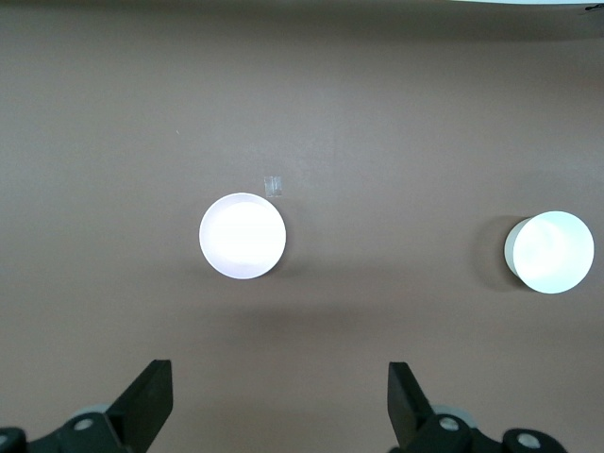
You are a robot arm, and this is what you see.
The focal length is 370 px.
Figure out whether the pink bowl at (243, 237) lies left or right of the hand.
left
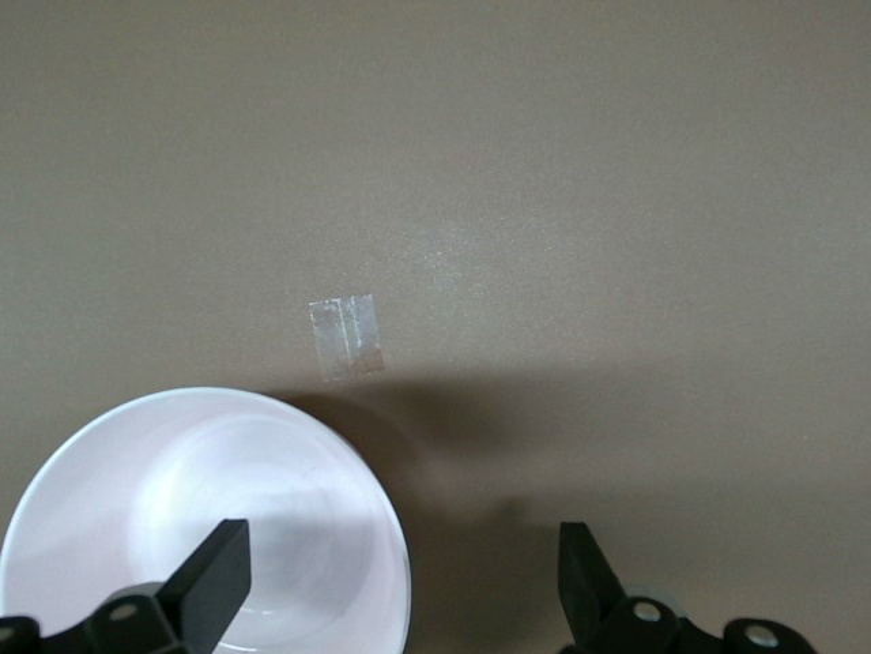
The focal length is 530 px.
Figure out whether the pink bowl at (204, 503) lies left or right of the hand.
left
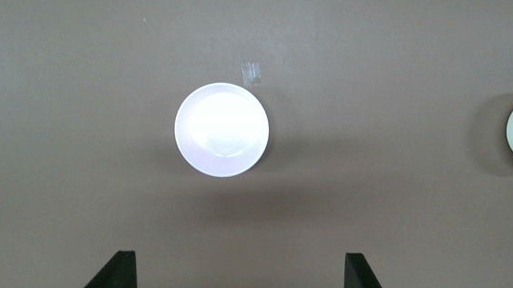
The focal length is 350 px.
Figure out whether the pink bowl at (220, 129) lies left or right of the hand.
left
